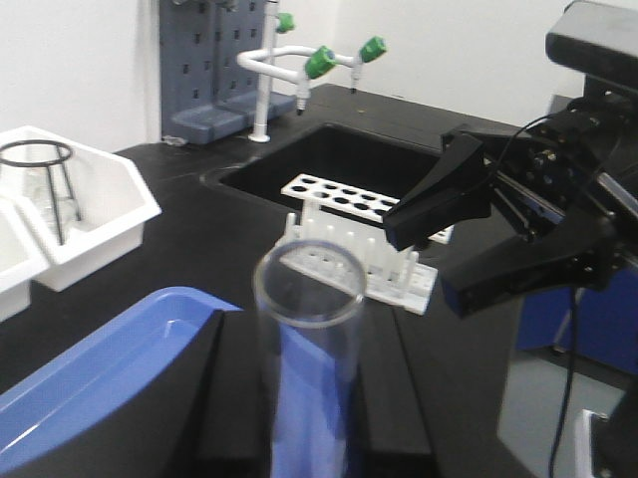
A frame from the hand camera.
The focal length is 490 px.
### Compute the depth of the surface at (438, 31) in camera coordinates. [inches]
59.3

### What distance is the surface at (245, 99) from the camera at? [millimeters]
1181

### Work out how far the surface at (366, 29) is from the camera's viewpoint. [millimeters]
1591

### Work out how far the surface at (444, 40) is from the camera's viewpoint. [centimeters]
150.9

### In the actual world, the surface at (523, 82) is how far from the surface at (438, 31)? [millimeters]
296

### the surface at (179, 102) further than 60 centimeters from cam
Yes.

